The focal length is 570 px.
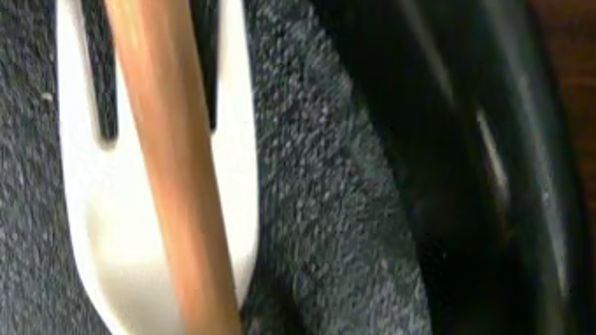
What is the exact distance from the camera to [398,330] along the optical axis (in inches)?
3.80

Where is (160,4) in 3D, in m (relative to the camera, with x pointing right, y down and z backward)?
(-0.017, -0.020, -0.069)

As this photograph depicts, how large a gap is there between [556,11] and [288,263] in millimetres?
50

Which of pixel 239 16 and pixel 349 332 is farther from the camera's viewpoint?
pixel 349 332

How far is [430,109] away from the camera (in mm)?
80

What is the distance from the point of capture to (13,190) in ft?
0.258

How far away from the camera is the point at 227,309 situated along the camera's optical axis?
84mm

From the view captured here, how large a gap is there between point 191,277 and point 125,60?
3.2 cm

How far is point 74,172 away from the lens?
7.8 centimetres

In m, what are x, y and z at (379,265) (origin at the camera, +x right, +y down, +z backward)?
(0.012, 0.016, -0.091)

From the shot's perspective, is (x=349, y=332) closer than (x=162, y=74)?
No

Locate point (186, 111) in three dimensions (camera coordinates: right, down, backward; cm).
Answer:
(-1.5, -0.7, -7.4)

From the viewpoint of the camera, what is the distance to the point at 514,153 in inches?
3.21

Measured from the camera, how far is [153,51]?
70 mm

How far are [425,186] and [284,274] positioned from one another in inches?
0.99

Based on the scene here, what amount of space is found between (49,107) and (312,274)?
0.047 meters

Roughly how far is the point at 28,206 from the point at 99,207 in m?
0.011

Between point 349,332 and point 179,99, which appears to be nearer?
point 179,99

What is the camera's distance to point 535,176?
0.083 m

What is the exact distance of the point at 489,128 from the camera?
0.081m

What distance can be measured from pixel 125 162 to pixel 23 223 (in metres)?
0.019
